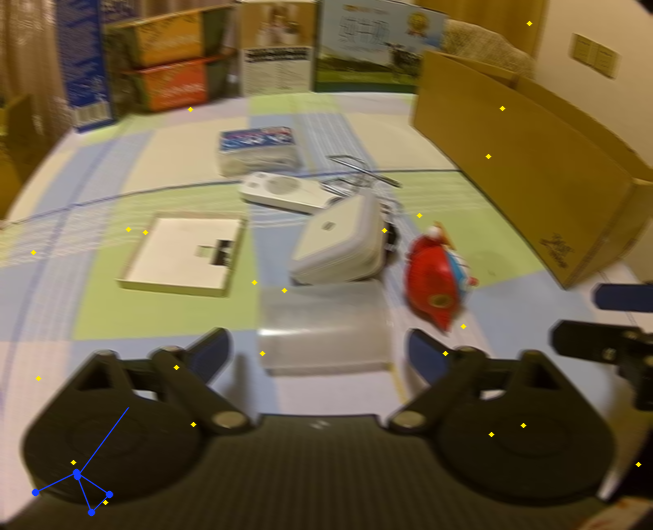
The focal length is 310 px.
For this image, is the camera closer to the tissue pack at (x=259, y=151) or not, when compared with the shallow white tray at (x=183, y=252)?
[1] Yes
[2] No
[2] No
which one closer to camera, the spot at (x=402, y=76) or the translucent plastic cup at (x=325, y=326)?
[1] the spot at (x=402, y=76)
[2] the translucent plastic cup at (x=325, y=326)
[2] the translucent plastic cup at (x=325, y=326)
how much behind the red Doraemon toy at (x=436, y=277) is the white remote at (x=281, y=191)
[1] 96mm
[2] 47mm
[1] 96mm
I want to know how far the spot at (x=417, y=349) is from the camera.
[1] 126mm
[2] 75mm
[1] 126mm
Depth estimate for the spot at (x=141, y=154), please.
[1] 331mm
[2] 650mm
[1] 331mm
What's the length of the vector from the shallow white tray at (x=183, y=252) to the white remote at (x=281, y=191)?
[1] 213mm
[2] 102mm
[2] 102mm
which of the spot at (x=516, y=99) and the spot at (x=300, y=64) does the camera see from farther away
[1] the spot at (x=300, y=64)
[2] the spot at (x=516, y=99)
[1] the spot at (x=300, y=64)
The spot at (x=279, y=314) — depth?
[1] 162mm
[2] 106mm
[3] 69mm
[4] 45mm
[1] 162mm
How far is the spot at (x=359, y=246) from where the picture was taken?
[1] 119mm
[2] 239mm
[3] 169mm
[3] 169mm
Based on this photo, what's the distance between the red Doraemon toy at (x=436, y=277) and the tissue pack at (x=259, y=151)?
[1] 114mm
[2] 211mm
[2] 211mm
